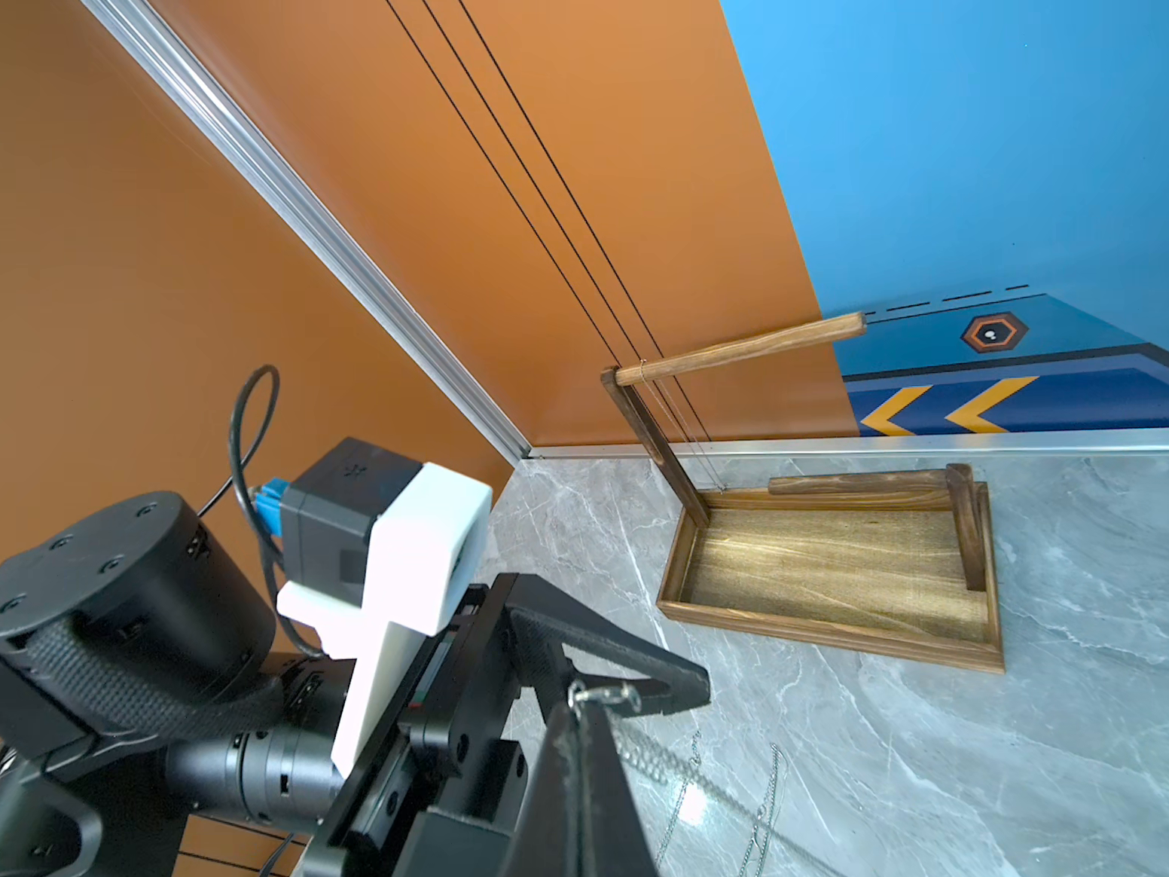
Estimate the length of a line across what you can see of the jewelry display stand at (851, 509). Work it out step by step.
Physical span ≈ 32.1 cm
Opposite edges: (670, 550), (977, 481)
Apparent span = √((977 - 670)² + (550 - 481)²) = 315 px
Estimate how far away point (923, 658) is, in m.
0.43
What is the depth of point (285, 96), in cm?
61.8
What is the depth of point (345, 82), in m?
0.56
